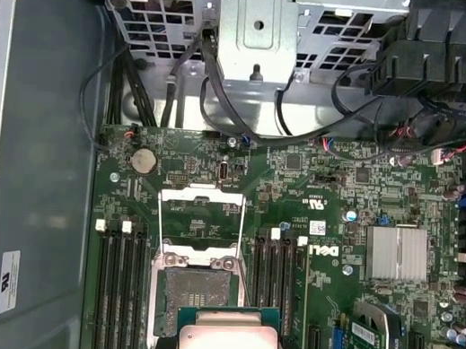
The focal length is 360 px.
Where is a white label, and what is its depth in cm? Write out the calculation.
Pixel: (10, 258)
Edges: (5, 311), (11, 251)
Size in pixels = sqrt((11 - 5)^2 + (311 - 251)^2) = 60 px
Actual size: about 3.0 cm
Depth = focal length * actual size / size in pixels = 360 * 3.0 / 60 = 18.0 cm
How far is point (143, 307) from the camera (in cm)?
28.4
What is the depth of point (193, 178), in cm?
29.4
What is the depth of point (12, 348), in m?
0.19
